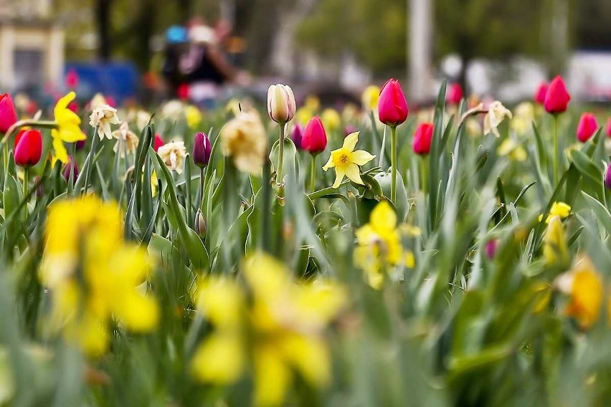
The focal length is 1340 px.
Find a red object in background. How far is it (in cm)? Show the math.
Position in the image: (392, 104)
Edges: (391, 79), (393, 126)
Apparent size = sqrt((393 - 391)^2 + (126 - 79)^2) = 47 px
True size ≈ 5.9 cm
Depth = focal length * true size / apparent size = 1340 * 5.9 / 47 = 168.2 cm
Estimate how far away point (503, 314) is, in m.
1.190
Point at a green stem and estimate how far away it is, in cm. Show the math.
Position in the image: (393, 164)
Edges: (393, 126), (393, 203)
Apparent size = 203 - 126 = 77 px
True size ≈ 9.6 cm
Depth = focal length * true size / apparent size = 1340 * 9.6 / 77 = 167.1 cm
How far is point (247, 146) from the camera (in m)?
1.156
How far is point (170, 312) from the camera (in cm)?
122.0
